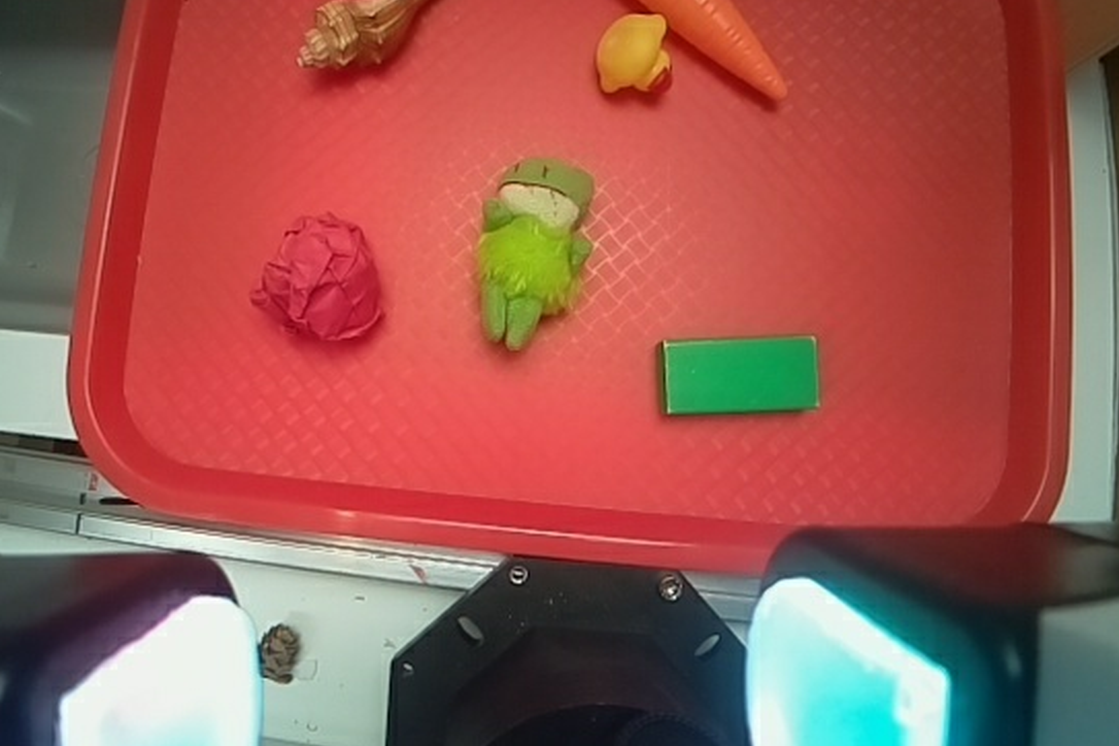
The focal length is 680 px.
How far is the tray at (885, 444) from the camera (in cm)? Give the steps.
Real span ≈ 42.3 cm
Edges: (104, 158), (1068, 247)
Apparent span = √((1068 − 104)² + (247 − 158)²) = 968 px
Distance = focal length × real span / apparent span = 680 × 42.3 / 968 = 29.7 cm
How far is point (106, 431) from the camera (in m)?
0.281
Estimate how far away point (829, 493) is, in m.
0.285
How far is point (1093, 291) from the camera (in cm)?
29.3
